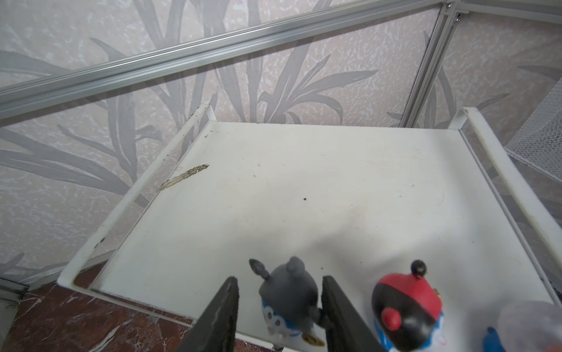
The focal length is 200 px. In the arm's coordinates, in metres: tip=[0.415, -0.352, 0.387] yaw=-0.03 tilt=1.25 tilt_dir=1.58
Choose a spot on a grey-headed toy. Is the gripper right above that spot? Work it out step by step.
Grey-headed toy: at (289, 295)
Spot straight below the gripper: (278, 289)
Gap right in the image ≈ 0.005 m
Gap up in the image ≈ -0.004 m
Image right, in the arm's axes = (cos(yaw), sin(yaw)) = (cos(-0.03), sin(-0.03)) = (1.000, -0.030)
Image up, in the arm's axes = (-sin(yaw), cos(yaw)) = (0.030, 1.000)
Move = gap right · image right + gap up · image up = 0.005 · (1.000, -0.030) + (-0.004) · (0.030, 1.000) = (0.005, -0.004) m
New position = tip + move = (0.415, -0.352) + (0.005, -0.004) = (0.420, -0.356) m
Length of the move = √(0.005² + (-0.004)²) = 0.006 m
Lined up (within 0.02 m)? 0.006 < 0.02, so yes
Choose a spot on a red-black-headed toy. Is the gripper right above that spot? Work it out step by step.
Red-black-headed toy: at (407, 304)
Spot straight below the gripper: (278, 289)
Gap right in the image ≈ 0.053 m
Gap up in the image ≈ -0.008 m
Image right, in the arm's axes = (cos(yaw), sin(yaw)) = (cos(-0.03), sin(-0.03)) = (1.000, -0.030)
Image up, in the arm's axes = (-sin(yaw), cos(yaw)) = (0.030, 1.000)
Move = gap right · image right + gap up · image up = 0.053 · (1.000, -0.030) + (-0.008) · (0.030, 1.000) = (0.053, -0.010) m
New position = tip + move = (0.415, -0.352) + (0.053, -0.010) = (0.468, -0.362) m
Length of the move = √(0.053² + (-0.010)²) = 0.054 m
Lined up (within 0.02 m)? 0.054 ≥ 0.02, so no
